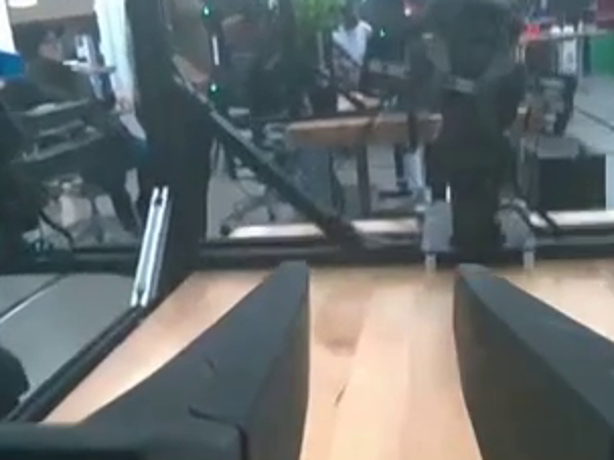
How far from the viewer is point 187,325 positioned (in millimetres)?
703

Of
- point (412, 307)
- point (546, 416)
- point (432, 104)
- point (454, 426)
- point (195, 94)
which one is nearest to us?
point (546, 416)

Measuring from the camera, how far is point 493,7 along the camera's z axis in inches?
23.60

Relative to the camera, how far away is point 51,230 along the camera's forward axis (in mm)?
927

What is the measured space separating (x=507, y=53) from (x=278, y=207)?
375 millimetres

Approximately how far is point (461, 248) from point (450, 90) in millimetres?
252

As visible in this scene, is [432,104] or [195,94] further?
[195,94]

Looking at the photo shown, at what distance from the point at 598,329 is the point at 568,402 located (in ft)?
1.862

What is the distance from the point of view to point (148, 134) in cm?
82.5

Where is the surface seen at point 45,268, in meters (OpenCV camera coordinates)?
(-0.355, 0.051, 0.900)

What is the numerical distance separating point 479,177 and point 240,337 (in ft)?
2.240

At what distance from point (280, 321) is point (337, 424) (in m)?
0.414

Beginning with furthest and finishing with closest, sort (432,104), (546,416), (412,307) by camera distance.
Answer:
(412,307) > (432,104) > (546,416)

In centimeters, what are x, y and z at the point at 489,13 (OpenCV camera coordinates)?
(17.0, -20.2, 60.0)

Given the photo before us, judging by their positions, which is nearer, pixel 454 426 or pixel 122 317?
pixel 454 426

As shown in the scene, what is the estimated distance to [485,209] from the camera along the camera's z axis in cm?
74.8

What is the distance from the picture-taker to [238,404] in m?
0.066

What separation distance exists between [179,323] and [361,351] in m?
0.223

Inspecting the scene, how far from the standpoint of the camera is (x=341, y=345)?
1.991ft

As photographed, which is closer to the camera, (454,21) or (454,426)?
(454,426)

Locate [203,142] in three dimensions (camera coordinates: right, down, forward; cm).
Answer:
(-13.1, -11.1, 83.1)

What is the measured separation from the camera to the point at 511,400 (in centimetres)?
7.6

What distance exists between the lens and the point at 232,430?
0.061 metres
